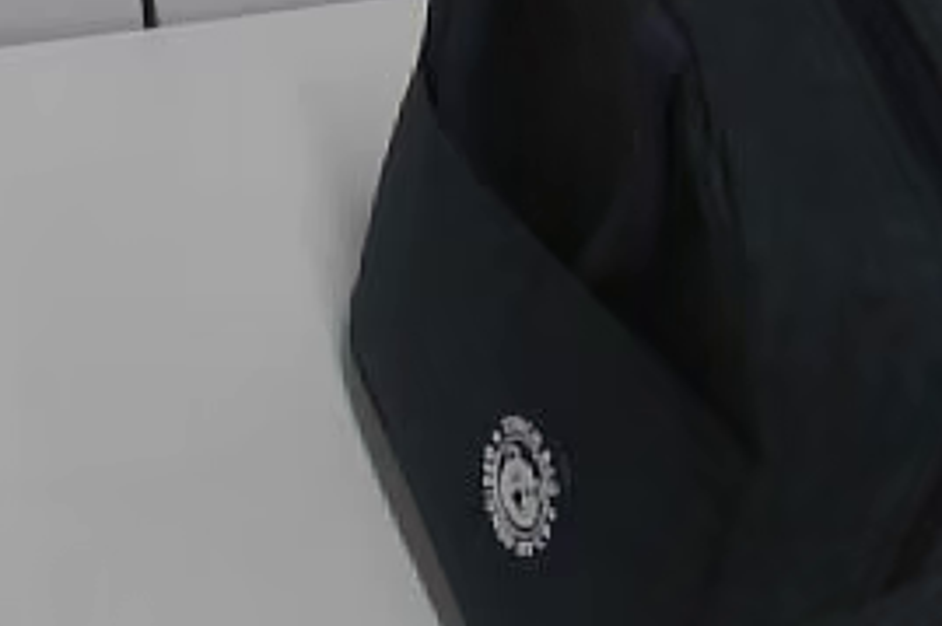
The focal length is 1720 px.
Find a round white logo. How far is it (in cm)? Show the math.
Pixel: (516, 466)
Edge pixels: (521, 417), (521, 557)
Size in pixels = 557 - 417 = 140 px
Real size ~ 3.2 cm
Depth = focal length * real size / size in pixels = 1720 * 3.2 / 140 = 39.3 cm
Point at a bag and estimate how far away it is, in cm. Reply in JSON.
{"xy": [786, 204], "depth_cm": 30.9}
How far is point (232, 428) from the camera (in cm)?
50.9
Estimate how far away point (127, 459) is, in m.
0.499
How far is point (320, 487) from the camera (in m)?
0.491
